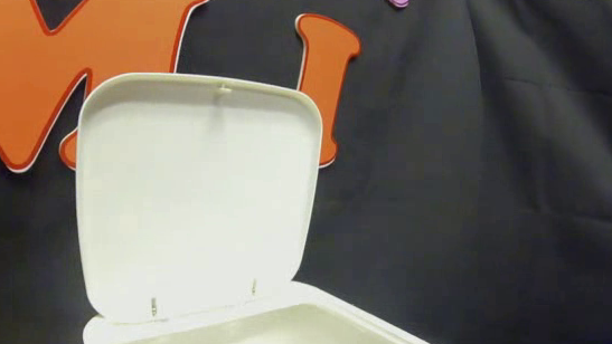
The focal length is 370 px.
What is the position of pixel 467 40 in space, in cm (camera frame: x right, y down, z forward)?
(44.6, -42.1, 84.2)

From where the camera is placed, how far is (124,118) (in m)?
0.211

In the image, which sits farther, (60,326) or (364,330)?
(60,326)

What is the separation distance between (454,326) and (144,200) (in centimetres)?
85.9

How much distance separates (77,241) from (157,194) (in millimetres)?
225

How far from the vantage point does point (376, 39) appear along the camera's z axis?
675mm

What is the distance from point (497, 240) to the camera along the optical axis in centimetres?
76.3

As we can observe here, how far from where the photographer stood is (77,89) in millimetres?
331

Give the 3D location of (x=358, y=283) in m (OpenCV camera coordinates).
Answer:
(0.112, 0.246, 0.684)

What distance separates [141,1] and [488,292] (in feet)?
3.018

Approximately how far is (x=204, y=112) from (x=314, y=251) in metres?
0.419

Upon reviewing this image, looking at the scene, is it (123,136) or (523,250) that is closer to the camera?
(123,136)

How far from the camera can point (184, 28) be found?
39.7cm

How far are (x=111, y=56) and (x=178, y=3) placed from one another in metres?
0.116

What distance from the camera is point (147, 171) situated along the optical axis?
228 millimetres

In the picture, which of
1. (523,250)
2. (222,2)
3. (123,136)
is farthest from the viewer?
(523,250)

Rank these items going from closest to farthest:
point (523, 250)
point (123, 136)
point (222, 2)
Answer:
point (123, 136)
point (222, 2)
point (523, 250)

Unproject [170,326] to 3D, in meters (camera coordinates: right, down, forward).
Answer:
(-0.103, 0.135, 0.237)

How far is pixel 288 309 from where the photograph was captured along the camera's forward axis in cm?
30.0

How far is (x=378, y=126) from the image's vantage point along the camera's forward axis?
2.249ft

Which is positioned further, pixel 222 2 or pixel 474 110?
pixel 474 110

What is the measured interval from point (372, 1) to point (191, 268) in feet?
2.220

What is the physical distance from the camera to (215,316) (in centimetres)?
26.6
